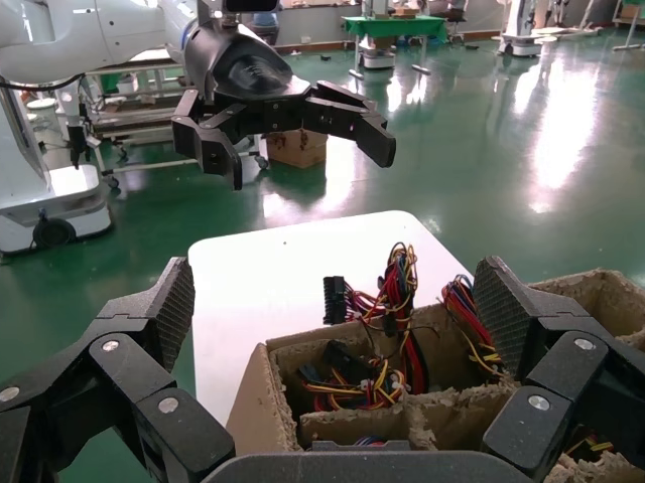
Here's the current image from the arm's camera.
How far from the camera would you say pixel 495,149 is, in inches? About 122.6in.
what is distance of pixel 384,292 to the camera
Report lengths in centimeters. It's 41.5cm away.
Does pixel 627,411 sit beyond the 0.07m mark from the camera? yes
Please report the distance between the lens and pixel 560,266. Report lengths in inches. Roughly 79.4in from the viewpoint.
